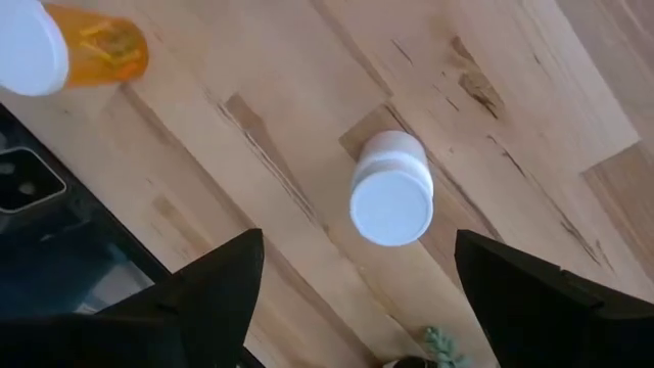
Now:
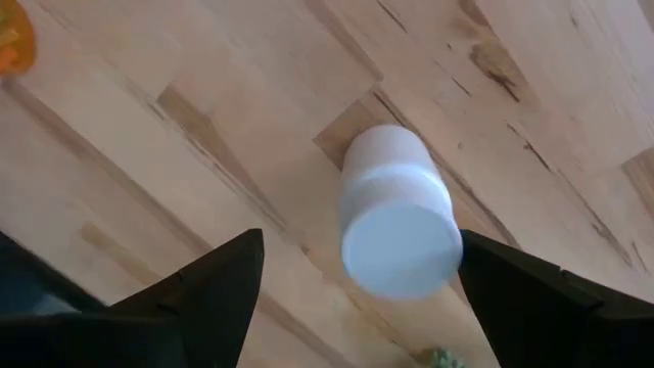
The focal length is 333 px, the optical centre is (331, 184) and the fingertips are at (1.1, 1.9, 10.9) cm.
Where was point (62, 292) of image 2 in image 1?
[132, 252]
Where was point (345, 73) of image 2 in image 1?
[365, 90]
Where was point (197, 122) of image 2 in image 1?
[252, 121]
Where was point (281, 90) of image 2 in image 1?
[316, 100]
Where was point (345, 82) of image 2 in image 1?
[364, 97]
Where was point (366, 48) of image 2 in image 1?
[382, 73]
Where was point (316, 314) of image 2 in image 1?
[331, 287]
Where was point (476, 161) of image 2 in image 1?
[464, 163]
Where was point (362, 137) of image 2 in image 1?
[374, 139]
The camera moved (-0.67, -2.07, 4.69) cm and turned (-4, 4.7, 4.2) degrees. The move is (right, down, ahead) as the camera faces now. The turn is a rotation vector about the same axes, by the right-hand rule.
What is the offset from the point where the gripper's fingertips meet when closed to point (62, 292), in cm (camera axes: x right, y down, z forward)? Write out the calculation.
In image 1: (132, 252)
Lens distortion: small
Without the rotation = (132, 252) rotated by (4, -4.7, -4.2) degrees = (101, 247)
Shift in y = 247 - 292 = -45 px
Pixels from centre = 247 - 184 = 63 px
Depth = (focal length × move down - pixels from centre × move ahead) / shift = (333 × (-2.07) - 63 × 4.69) / (-45) = (-689.31 - 295.47) / (-45) = -984.78 / (-45) = 21.9 cm
Right of the camera ≈ -18.0 cm
Down from the camera ≈ 7.2 cm
From the fingertips = (right, down, depth) - fingertips = (-18.0, 7.2, 21.9) - (1.1, 1.9, 10.9) = (-19.1, 5.3, 11.0) cm
Between the fingers? no
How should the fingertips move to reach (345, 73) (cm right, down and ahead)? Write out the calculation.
In image 1: (365, 90)
Lens distortion: small
Without the rotation = (365, 90) rotated by (4, -4.7, -4.2) degrees = (330, 64)
Shift in x = 330 - 345 = -15 px
Pixels from centre = 330 - 331 = -1 px
Depth = (focal length × move right - pixels from centre × move ahead) / shift = (333 × (-0.67) - (-1) × 4.69) / (-15) = (-223.11 - (-4.69)) / (-15) = -218.42 / (-15) = 14.6 cm
Right of the camera = (x - centre x) × depth / focal length = (345 - 331) × 14.6 / 333 = 0.6 cm
Down from the camera = (y - centre y) × depth / focal length = (73 - 184) × 14.6 / 333 = -4.9 cm
From the fingertips = (right, down, depth) - fingertips = (0.6, -4.9, 14.6) - (1.1, 1.9, 10.9) = (-0.5, -6.8, 3.7) cm
Between the fingers? no
